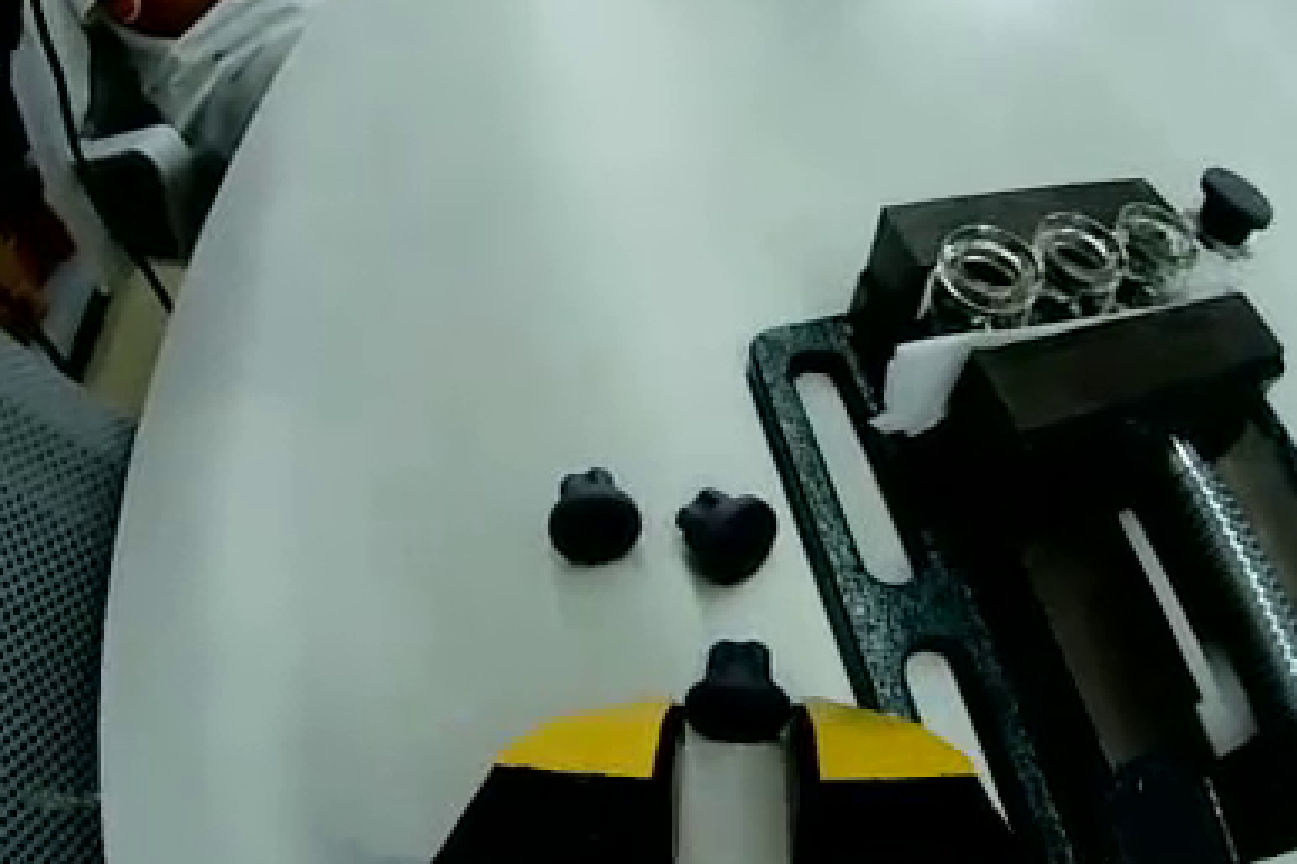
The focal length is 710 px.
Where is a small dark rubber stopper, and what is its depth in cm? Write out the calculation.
Pixel: (593, 519)
Edge pixels: (561, 487), (621, 555)
Size in pixels = sqrt((621 - 561)^2 + (555 - 487)^2) = 91 px
True size ≈ 1.9 cm
Depth = focal length * true size / size in pixels = 710 * 1.9 / 91 = 14.8 cm
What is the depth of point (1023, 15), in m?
0.319
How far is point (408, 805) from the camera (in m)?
0.111
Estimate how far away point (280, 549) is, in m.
0.145
